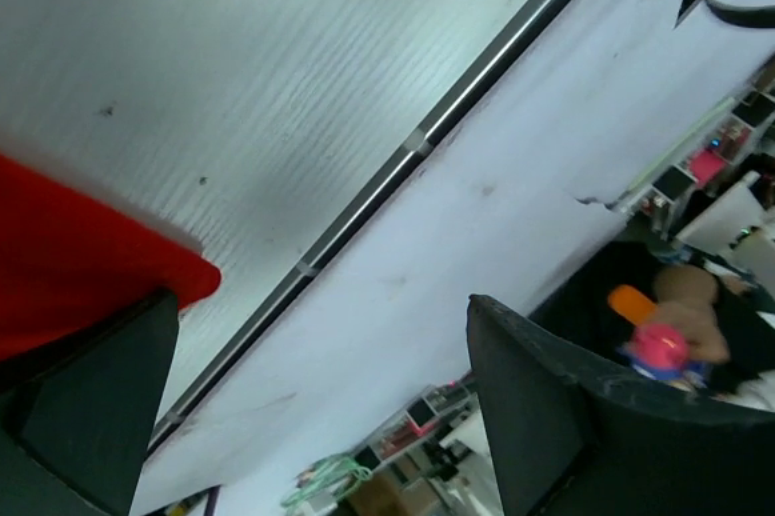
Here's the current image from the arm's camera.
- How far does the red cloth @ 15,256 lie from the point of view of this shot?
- 111 mm
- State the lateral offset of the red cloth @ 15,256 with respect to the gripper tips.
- left: 64 mm
